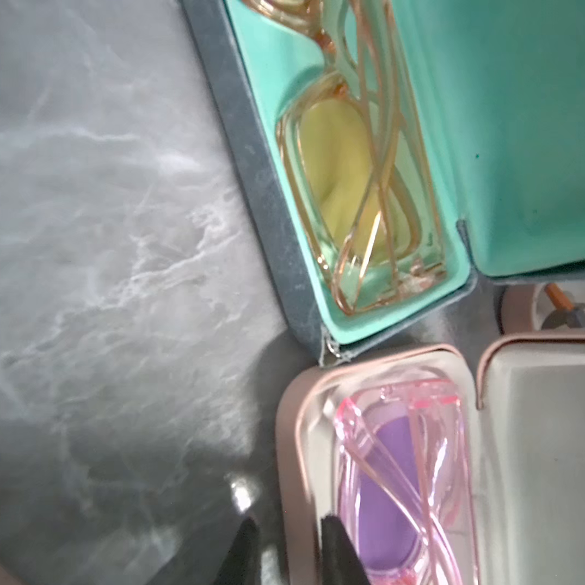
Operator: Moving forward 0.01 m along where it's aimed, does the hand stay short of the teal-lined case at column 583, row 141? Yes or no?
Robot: yes
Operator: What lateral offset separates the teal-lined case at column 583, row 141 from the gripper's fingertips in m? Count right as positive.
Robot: +0.064
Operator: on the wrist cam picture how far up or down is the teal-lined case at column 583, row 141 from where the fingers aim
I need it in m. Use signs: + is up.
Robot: +0.086
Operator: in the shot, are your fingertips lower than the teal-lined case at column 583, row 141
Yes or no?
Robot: yes
